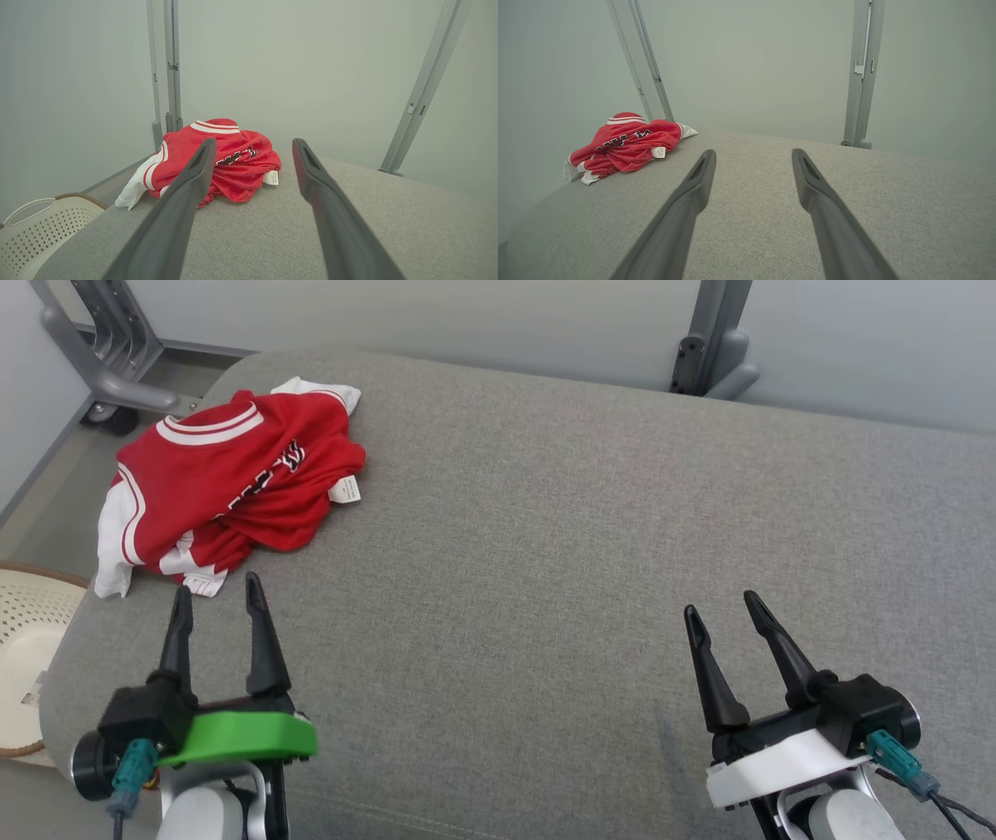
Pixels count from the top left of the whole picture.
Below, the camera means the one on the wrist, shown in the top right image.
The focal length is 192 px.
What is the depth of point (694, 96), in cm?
100.9
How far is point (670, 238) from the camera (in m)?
0.06
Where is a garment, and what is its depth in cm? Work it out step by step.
Location: (626, 145)
Edge pixels: (563, 172), (670, 121)
Apparent size = sqrt((670 - 563)**2 + (172 - 121)**2) = 119 px
Real size ~ 27.7 cm
Distance = focal length * real size / apparent size = 192 * 27.7 / 119 = 44.7 cm
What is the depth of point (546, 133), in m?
0.70
